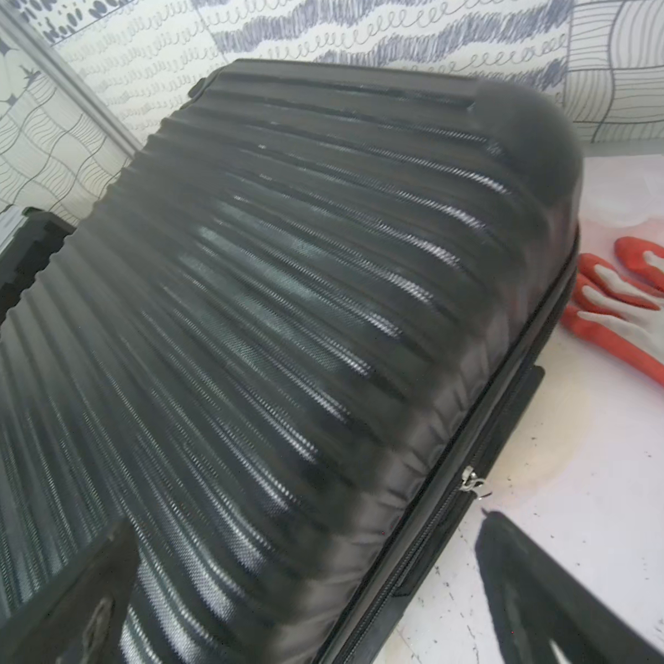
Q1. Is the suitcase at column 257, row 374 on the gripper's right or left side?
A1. The suitcase at column 257, row 374 lies to the gripper's left.

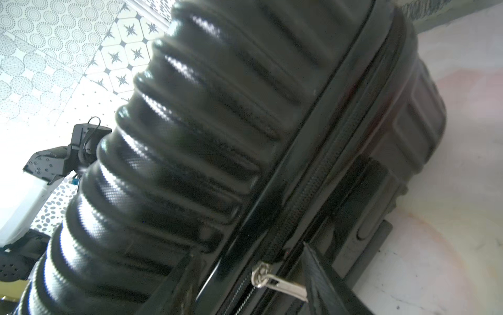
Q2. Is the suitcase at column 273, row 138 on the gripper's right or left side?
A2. The suitcase lies to the gripper's right.

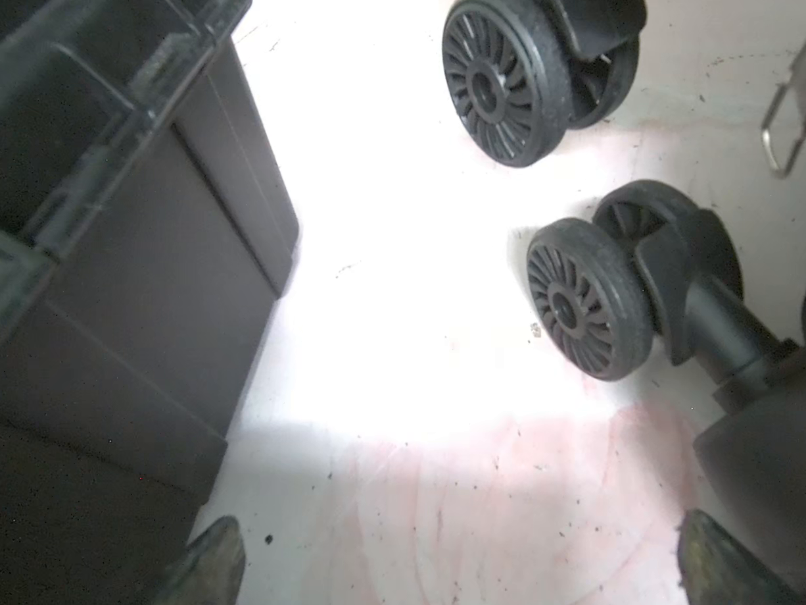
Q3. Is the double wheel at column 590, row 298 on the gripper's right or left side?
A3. The double wheel at column 590, row 298 lies to the gripper's right.

